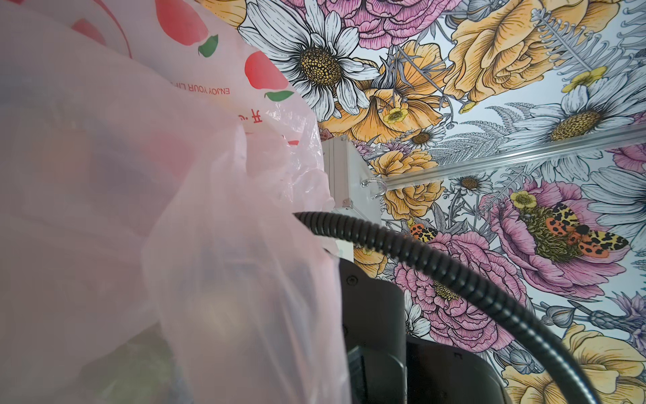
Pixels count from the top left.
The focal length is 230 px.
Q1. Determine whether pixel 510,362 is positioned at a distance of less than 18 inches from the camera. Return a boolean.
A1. false

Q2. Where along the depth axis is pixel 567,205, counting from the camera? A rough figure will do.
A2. 26 inches

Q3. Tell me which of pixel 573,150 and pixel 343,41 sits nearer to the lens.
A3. pixel 343,41

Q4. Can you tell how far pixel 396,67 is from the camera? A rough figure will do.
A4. 20 inches

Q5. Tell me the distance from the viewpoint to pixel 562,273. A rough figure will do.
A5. 25 inches

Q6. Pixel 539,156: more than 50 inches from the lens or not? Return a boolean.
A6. false

